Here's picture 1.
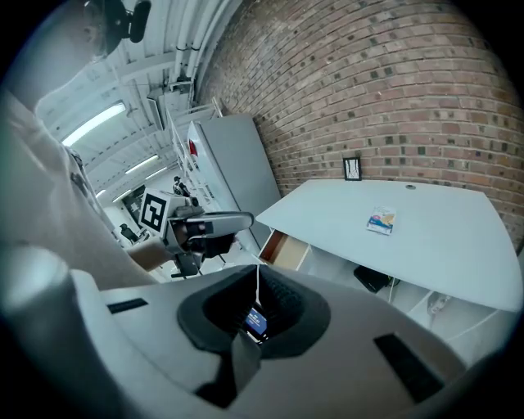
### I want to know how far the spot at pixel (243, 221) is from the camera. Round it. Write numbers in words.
nineteen centimetres

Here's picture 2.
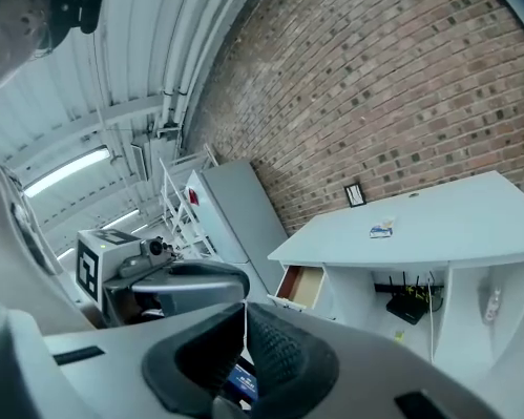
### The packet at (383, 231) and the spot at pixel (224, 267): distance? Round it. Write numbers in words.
sixty-five centimetres

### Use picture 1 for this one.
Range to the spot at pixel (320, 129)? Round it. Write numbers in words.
seventy-two centimetres

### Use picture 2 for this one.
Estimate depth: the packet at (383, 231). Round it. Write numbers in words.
fifty-five centimetres

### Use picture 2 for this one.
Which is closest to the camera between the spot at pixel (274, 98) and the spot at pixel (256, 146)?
the spot at pixel (274, 98)

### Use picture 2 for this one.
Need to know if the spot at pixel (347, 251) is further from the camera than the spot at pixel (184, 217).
no

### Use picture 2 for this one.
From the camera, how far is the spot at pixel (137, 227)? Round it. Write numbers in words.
four hundred four centimetres

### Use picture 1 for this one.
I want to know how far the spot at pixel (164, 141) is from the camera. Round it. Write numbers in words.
three hundred twenty-seven centimetres

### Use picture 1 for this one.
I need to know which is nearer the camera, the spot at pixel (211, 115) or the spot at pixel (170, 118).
the spot at pixel (170, 118)

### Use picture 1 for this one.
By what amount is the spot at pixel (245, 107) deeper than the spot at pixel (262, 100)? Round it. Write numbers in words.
nineteen centimetres

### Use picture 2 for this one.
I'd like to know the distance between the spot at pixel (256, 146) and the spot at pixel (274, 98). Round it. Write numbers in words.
forty-six centimetres

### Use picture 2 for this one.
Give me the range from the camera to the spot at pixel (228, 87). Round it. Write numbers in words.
one hundred thirty-six centimetres

